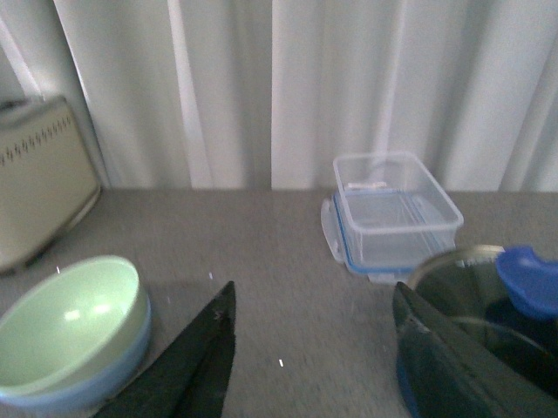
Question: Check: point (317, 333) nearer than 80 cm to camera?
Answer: Yes.

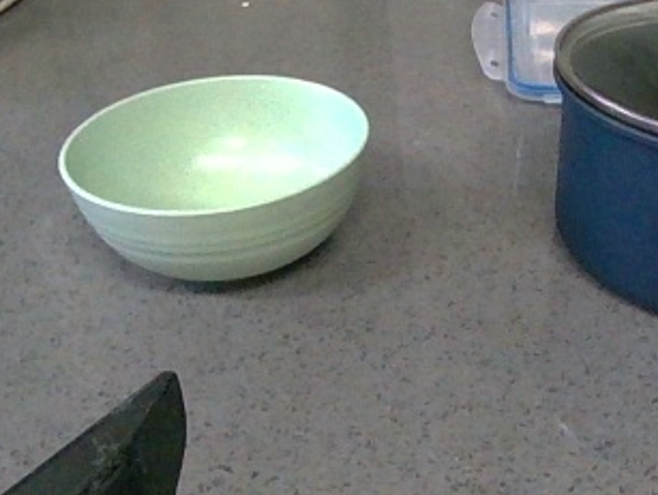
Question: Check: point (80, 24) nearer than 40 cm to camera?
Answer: No.

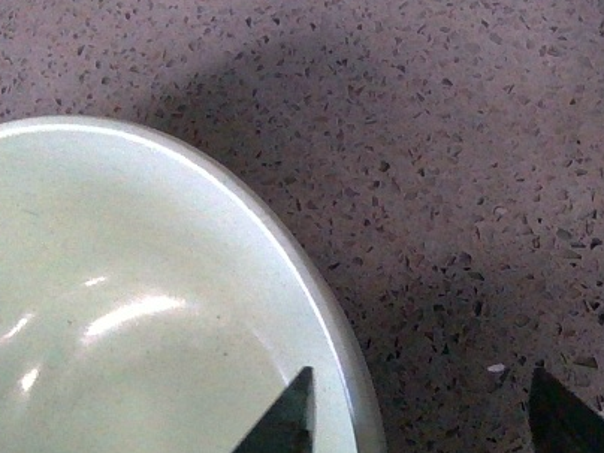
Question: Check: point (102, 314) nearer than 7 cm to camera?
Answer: No.

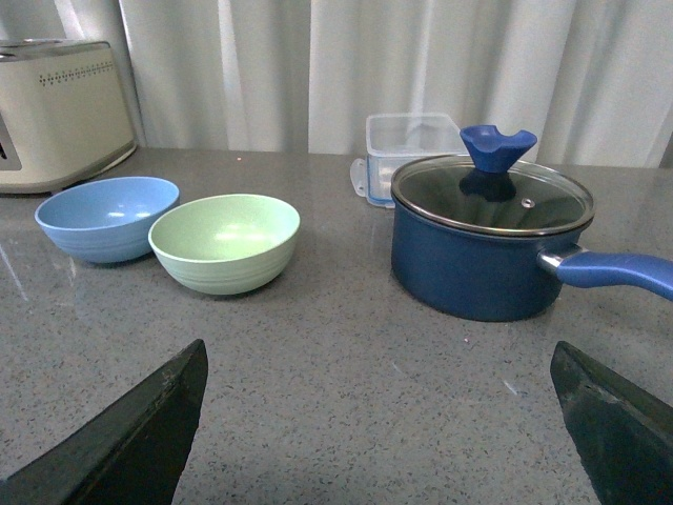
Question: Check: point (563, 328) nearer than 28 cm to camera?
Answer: No.

